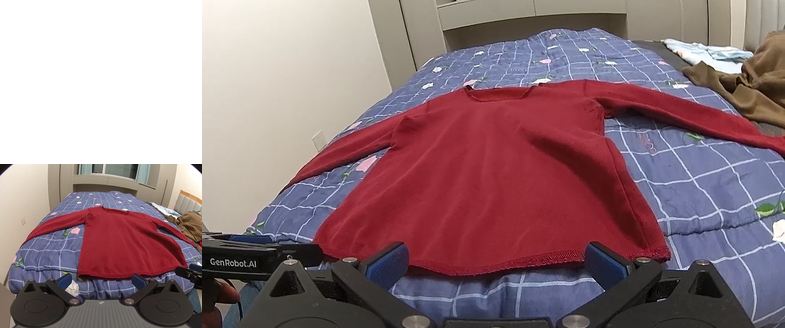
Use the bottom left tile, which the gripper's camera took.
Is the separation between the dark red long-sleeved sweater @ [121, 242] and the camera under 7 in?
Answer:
no
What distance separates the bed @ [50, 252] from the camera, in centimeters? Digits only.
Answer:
26.3
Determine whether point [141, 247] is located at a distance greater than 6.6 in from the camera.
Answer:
yes
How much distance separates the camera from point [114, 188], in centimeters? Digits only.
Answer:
165.0
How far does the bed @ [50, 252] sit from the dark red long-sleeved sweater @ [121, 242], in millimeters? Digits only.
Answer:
232
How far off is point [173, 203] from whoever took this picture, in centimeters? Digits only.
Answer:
163.0
